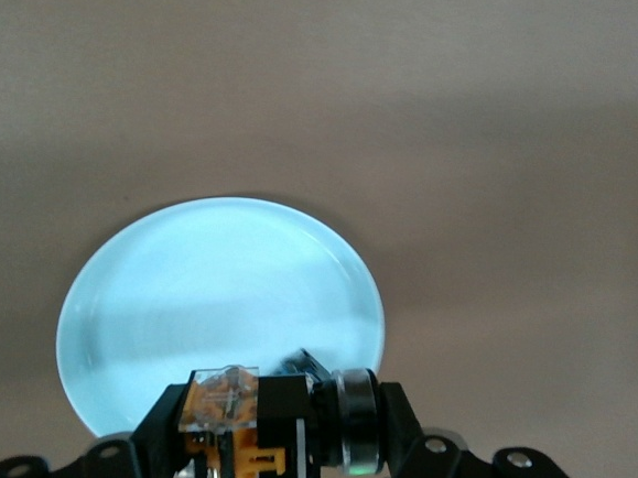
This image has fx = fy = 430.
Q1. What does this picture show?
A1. A round, pale blue plate lies on a plain brownish surface, with black and orange mechanical parts of a gripper along the bottom edge.

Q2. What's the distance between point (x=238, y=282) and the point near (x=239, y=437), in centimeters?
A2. 13.3 cm

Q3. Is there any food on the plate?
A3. No, no food can be seen on it.

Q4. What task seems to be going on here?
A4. Possibly reaching for a plate

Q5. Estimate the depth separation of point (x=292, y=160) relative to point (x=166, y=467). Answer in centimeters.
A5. 11.1 cm

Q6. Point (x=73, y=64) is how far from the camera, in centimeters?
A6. 20.3 cm

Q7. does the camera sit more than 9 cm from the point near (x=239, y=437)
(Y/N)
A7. Y

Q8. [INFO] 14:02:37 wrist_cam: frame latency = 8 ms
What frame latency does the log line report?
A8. 8 ms

